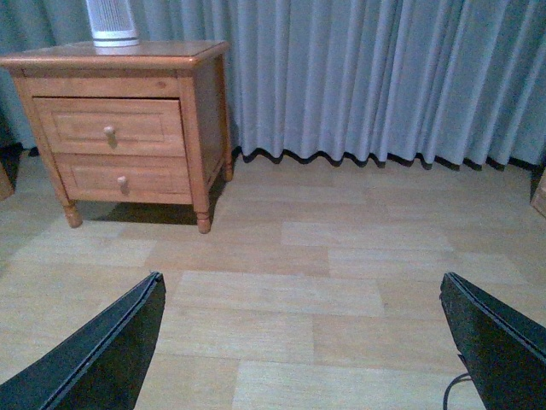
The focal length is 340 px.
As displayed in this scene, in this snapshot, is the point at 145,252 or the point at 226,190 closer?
the point at 145,252

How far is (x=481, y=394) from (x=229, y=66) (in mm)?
1262

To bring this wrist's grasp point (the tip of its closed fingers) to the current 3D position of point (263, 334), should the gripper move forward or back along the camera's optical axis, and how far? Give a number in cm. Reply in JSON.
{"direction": "forward", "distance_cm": 62.7}

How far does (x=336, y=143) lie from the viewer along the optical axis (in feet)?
4.416

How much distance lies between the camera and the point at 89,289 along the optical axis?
0.840 m

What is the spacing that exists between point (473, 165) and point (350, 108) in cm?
61.3

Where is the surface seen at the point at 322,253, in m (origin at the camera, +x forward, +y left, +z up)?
(0.969, -0.139, -0.126)

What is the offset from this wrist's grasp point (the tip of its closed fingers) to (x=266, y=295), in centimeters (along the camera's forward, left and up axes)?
(72.4, 2.4, -18.8)

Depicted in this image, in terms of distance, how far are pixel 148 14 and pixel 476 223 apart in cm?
125.7

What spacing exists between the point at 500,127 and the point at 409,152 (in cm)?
32.9

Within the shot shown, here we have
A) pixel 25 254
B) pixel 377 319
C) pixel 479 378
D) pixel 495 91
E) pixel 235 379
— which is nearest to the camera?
pixel 479 378

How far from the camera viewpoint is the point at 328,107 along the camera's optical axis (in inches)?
50.37

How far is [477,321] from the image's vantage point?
84 millimetres

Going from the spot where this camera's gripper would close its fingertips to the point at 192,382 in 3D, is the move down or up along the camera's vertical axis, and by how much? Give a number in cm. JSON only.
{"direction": "down", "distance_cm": 30.1}

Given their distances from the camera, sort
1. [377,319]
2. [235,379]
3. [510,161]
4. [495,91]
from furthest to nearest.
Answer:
1. [510,161]
2. [495,91]
3. [377,319]
4. [235,379]

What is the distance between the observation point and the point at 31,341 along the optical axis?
2.309 ft

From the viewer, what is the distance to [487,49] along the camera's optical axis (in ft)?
3.568

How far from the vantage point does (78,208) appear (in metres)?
1.152

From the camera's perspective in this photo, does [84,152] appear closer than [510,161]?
Yes

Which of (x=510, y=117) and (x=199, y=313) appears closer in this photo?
(x=199, y=313)

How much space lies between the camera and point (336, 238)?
102.4 cm

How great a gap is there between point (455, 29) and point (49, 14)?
1313 millimetres

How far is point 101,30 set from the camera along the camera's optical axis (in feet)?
3.005

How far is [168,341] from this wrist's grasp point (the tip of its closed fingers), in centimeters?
69.9

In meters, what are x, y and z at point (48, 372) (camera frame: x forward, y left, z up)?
(0.064, 0.043, -0.031)

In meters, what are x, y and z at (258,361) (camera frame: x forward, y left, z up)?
(0.670, 0.028, -0.302)
